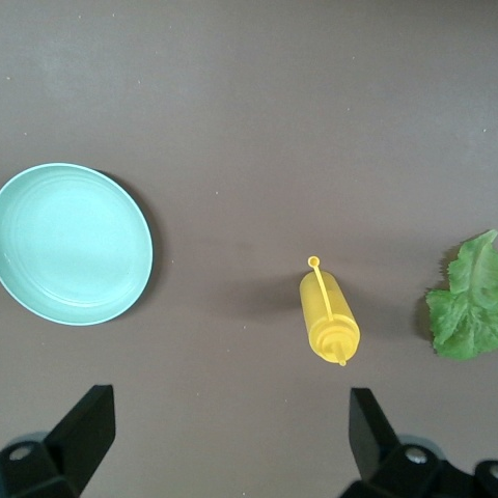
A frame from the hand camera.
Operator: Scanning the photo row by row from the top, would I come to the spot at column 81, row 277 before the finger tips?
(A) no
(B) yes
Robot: (B) yes
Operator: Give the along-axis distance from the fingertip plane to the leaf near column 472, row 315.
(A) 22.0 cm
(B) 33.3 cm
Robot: (B) 33.3 cm
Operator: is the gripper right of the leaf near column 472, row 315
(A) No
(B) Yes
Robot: (A) No
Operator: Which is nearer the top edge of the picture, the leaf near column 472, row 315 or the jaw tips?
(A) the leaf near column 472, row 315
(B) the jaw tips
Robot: (A) the leaf near column 472, row 315
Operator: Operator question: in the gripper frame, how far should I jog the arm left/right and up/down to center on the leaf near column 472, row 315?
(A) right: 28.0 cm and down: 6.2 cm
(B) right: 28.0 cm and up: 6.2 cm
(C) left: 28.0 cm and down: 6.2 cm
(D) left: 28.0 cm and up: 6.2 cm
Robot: (A) right: 28.0 cm and down: 6.2 cm
